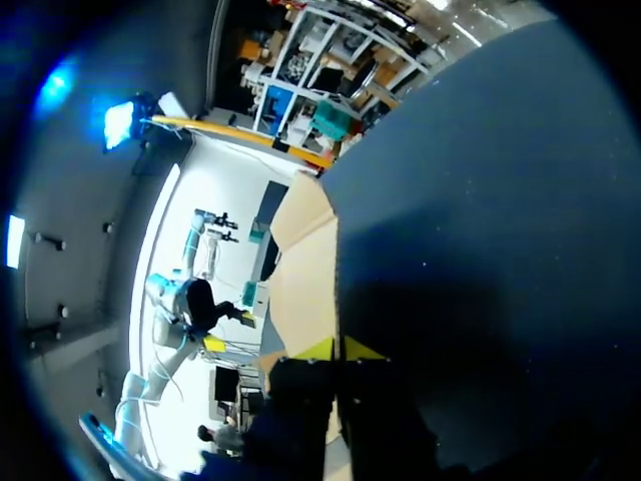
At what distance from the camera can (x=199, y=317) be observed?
1.136ft

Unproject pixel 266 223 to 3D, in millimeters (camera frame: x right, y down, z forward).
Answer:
(-461, -226, 1354)

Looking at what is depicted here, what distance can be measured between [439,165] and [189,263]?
1417mm

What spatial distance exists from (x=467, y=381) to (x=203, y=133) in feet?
13.334

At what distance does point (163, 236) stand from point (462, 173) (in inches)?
144.67

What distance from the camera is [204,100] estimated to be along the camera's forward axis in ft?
7.621

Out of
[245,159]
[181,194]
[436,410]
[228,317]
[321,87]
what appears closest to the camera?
[436,410]

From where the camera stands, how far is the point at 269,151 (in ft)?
10.138

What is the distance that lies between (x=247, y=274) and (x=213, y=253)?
3.271 ft

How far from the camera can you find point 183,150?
2553 mm

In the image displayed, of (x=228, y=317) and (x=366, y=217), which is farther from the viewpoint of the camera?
(x=228, y=317)

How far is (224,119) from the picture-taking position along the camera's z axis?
269.8 centimetres

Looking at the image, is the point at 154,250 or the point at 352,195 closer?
the point at 352,195

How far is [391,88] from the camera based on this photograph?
5.795 ft

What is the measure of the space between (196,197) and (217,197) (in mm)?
376

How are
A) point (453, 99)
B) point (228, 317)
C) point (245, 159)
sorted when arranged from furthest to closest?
point (245, 159) > point (228, 317) > point (453, 99)

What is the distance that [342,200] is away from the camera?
0.382 meters

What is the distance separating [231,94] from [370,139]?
3619 millimetres

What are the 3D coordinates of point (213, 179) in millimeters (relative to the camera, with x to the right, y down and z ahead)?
(-2004, -1281, 2877)

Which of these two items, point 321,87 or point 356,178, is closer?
point 356,178

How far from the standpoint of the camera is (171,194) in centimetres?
256.5

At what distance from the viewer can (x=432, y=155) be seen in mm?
186

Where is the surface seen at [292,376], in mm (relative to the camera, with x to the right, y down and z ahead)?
(-17, 49, 76)
